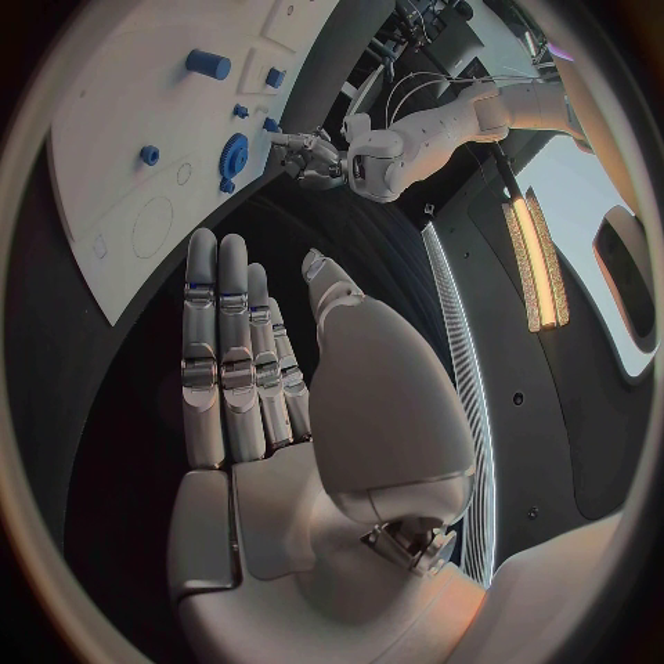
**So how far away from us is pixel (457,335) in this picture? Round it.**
153 centimeters, roughly.

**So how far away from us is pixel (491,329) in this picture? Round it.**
121 centimeters, roughly.

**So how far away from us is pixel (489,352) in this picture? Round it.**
118 centimeters, roughly.

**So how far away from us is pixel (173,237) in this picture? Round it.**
20 centimeters, roughly.

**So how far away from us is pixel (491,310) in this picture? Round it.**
126 centimeters, roughly.

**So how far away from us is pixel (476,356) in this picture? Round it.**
129 centimeters, roughly.

